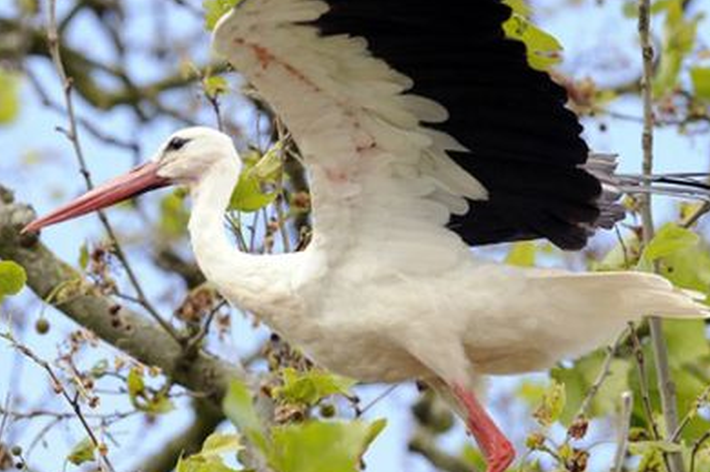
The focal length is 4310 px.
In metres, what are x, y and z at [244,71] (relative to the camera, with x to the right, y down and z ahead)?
(-0.32, -0.47, 12.46)

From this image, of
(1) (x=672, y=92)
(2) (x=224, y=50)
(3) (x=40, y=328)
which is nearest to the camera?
(2) (x=224, y=50)

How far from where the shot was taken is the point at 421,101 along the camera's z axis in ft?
41.7

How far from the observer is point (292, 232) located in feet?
56.9

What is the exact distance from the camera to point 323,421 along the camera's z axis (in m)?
8.82

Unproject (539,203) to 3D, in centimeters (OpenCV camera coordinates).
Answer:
(57, -10, 1328)

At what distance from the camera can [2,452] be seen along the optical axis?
557 inches

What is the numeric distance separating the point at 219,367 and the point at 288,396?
3963 millimetres

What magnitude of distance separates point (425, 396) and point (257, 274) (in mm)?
7574

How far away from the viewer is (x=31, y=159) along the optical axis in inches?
978

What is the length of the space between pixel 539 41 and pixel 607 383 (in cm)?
207

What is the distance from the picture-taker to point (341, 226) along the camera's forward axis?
43.8ft

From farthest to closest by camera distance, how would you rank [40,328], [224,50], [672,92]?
[672,92] → [40,328] → [224,50]

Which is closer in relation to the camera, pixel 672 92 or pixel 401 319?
pixel 401 319

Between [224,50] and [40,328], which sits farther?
[40,328]

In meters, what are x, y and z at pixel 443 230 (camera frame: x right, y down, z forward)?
(0.28, -0.02, 13.58)

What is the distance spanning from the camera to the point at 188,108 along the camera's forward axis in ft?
70.1

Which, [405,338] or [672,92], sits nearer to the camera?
[405,338]

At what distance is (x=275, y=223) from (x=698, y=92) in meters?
3.47

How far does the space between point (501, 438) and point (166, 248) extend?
674 centimetres

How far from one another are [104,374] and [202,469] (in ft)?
8.92

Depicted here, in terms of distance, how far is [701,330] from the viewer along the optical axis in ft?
50.0

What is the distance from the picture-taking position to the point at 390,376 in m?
13.9
